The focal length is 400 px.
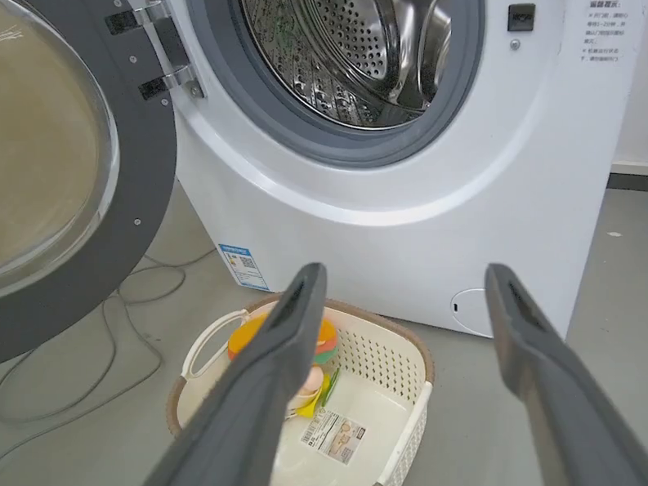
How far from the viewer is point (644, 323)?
0.57m

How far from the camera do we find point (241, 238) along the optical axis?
725mm

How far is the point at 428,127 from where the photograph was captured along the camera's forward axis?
43.7 centimetres

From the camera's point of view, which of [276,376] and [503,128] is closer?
[276,376]

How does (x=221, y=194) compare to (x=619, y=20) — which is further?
(x=221, y=194)

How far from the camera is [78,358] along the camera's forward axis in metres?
0.85

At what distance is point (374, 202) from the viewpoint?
21.38 inches

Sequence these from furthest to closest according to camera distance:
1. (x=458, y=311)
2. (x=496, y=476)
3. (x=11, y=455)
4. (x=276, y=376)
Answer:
(x=11, y=455), (x=458, y=311), (x=496, y=476), (x=276, y=376)

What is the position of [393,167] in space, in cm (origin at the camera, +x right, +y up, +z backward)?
(8.6, 9.4, -49.6)

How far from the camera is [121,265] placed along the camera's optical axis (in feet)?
1.74

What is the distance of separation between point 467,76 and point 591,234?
22.0 cm

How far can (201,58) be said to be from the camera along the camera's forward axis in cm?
53.4

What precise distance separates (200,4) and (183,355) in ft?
1.88

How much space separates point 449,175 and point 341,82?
41.7 cm

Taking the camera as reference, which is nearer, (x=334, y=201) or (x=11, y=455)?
(x=334, y=201)

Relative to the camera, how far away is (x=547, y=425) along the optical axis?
67mm

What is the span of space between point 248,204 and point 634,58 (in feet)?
1.72

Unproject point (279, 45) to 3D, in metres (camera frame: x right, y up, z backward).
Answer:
(-0.068, 0.309, -0.656)

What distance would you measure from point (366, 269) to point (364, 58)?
42.8cm

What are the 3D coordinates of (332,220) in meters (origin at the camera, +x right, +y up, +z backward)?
(0.012, 0.033, -0.582)

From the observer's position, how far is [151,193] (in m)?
0.54

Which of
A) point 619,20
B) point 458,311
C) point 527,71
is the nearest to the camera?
point 619,20

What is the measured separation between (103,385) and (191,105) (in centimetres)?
52.5
